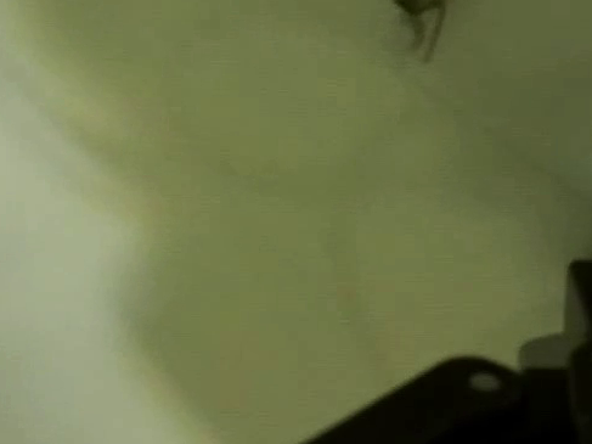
[request] Can you tell me whether the point at <11, 41> or the point at <411, 252> is closer to the camera?
[reply] the point at <411, 252>
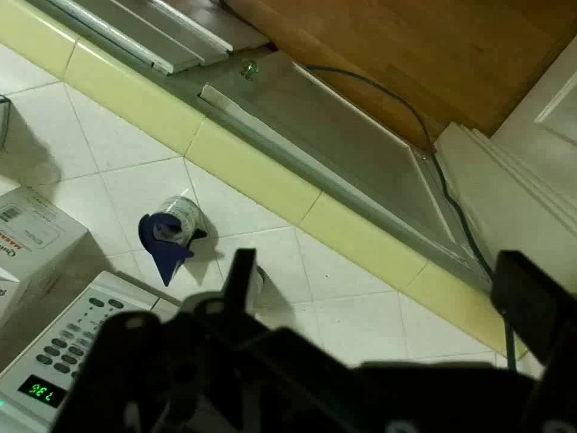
[request] Can you tell me whether the point at <294, 239> or the point at <453, 68> is closer to the camera?
[reply] the point at <294, 239>
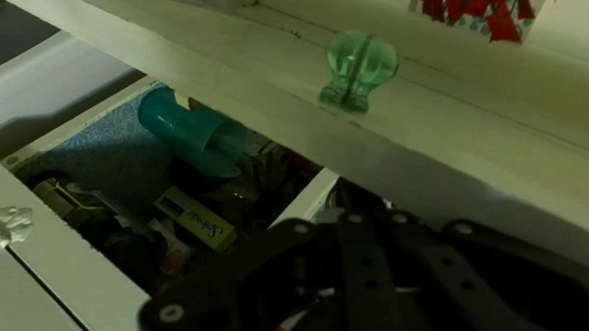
[request] Can you tell me whether the point at <122, 152> or the point at <239, 171> is closer to the camera?
[reply] the point at <122, 152>
